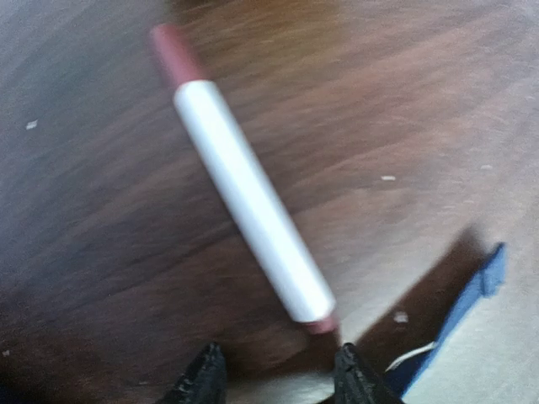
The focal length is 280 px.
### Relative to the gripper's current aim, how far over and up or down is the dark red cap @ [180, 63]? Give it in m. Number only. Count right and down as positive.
[-0.038, -0.099]

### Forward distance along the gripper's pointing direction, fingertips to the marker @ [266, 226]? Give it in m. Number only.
0.019

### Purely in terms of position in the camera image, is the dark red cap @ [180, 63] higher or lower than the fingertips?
higher

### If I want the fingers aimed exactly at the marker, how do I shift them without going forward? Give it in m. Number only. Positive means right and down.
[-0.005, -0.044]

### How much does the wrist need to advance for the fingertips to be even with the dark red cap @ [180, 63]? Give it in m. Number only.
0.045

